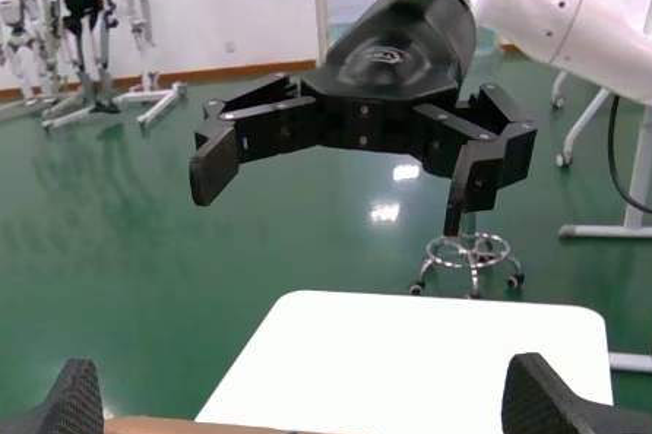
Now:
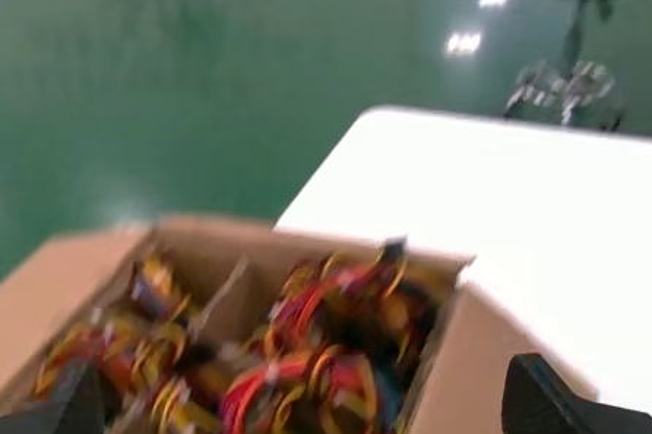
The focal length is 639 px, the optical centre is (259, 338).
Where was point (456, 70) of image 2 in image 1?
[374, 242]
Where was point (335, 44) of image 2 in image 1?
[263, 226]
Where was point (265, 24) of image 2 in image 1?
[198, 212]
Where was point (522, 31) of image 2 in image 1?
[432, 203]
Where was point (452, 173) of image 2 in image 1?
[366, 345]
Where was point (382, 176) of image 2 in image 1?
[302, 352]
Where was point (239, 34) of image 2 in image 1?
[174, 222]
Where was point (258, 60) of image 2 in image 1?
[193, 244]
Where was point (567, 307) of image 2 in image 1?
out of view
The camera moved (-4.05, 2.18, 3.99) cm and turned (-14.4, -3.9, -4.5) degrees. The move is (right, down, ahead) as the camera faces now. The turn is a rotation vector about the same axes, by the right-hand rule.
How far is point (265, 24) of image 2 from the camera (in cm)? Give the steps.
In image 1: (198, 212)
Lens distortion: small
Corrected for the turn = (198, 212) rotated by (14.4, 3.9, 4.5) degrees = (256, 30)
Parallax in x = 256 - 265 = -9 px, too small to triangulate
Depth ≈ 316.8 cm
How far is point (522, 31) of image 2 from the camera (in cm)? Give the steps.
In image 1: (432, 203)
Lens distortion: small
Corrected for the turn = (432, 203) rotated by (14.4, 3.9, 4.5) degrees = (516, 35)
Parallax in x = 516 - 522 = -6 px, too small to triangulate
Depth ≈ 286.6 cm
